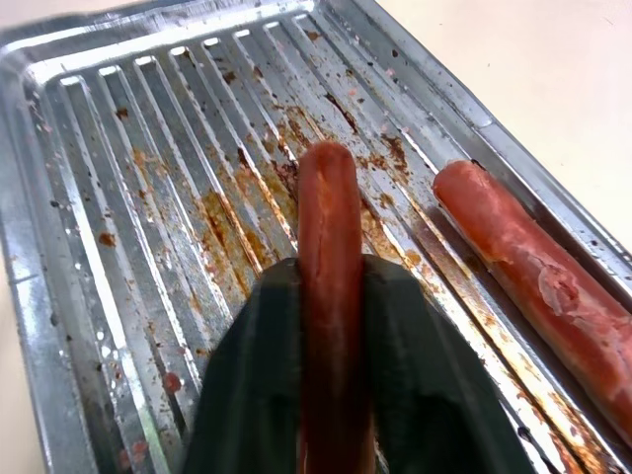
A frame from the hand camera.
Q: What's the depth of the red-brown sausage at <330, 198> in this frame?
A: 9.4cm
Q: What's farther from the viewpoint: pixel <118, 298> or pixel <383, 359>?
A: pixel <118, 298>
Q: From this vantage point, how far off is pixel <372, 170>?
A: 11.6cm
